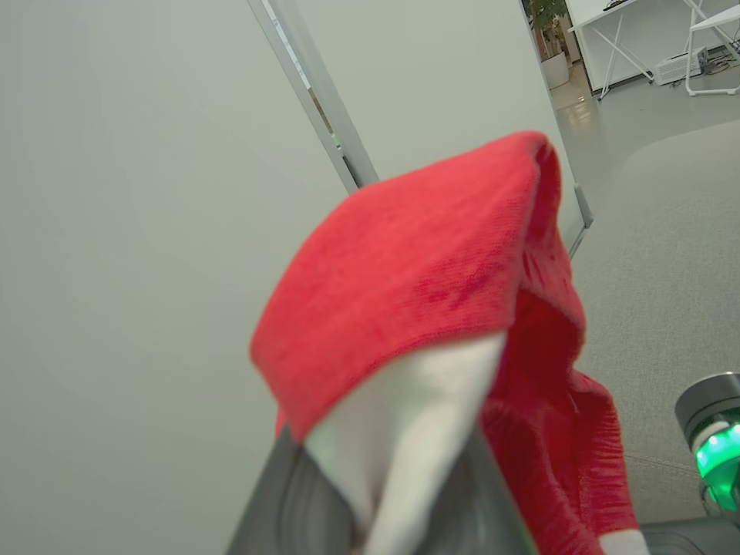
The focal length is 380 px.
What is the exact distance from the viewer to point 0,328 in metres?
0.343

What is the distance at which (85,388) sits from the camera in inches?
15.50

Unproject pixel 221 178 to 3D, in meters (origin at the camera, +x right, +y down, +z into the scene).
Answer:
(-0.201, -0.135, 0.502)

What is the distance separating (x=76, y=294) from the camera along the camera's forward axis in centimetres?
38.8

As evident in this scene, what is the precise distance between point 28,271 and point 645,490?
2.251 ft

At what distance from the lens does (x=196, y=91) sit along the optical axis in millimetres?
473

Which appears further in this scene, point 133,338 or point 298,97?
point 298,97

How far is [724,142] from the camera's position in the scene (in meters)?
0.847

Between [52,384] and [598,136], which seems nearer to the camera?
[52,384]

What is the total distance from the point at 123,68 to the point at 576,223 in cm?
141.0

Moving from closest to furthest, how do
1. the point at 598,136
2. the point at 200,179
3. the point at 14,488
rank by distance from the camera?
the point at 14,488
the point at 200,179
the point at 598,136

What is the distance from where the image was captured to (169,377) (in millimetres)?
456

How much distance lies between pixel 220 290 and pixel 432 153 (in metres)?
0.568

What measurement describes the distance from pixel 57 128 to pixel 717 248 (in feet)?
2.961

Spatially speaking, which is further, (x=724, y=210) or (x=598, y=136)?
(x=598, y=136)

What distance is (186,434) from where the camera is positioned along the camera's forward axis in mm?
469

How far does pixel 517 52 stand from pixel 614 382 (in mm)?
1083

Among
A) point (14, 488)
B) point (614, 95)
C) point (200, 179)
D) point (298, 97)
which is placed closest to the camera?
point (14, 488)

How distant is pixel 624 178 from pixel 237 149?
37.20 inches

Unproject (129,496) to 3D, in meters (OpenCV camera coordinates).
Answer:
(-0.276, 0.253, 0.423)

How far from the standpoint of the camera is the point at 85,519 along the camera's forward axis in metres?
0.392

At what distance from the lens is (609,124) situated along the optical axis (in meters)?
2.679

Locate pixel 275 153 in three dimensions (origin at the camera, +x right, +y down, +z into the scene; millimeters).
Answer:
(-143, -190, 563)
